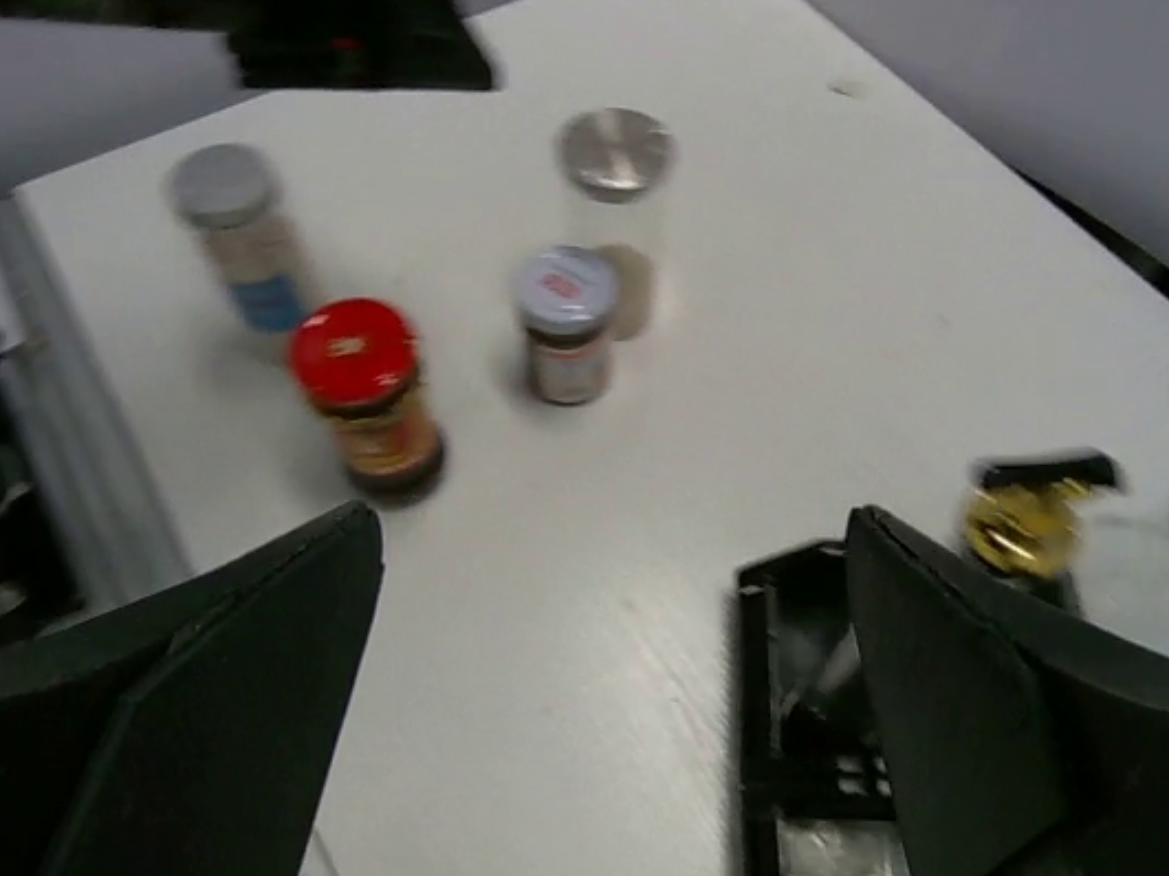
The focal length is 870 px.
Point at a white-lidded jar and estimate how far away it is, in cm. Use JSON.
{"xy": [617, 148], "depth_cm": 49.9}
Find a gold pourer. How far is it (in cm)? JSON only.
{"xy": [1018, 520], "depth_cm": 26.0}
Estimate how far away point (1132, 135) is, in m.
0.676
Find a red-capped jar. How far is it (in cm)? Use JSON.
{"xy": [353, 355], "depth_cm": 44.2}
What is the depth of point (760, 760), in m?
0.441
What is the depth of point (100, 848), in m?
0.072
